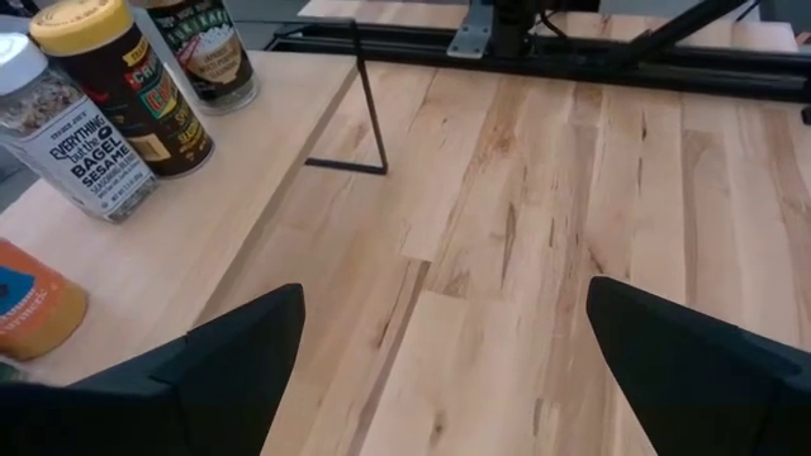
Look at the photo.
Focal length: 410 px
**Question:** If the lid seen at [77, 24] were removed, would the number of items to the right of the gripper, from the camera's view, go down?
**Answer:** No

**Question:** With y measured upward from the image's bottom edge, is the y of the lid less than the y of the white-lidded jar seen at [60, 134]?
**Answer:** No

**Question:** If the image is split into two equal columns numbered 0 and 1 from the left, which holds the lid, column 1 or column 0?
**Answer:** Column 0

**Question:** Which way should the white-lidded jar slide to reach the farther side edge of the photo, left or right?
**Answer:** Right

**Question:** Sweeping your gaze up the frame from its lower edge, which would you notice first, the white-lidded jar or the lid?
**Answer:** The white-lidded jar

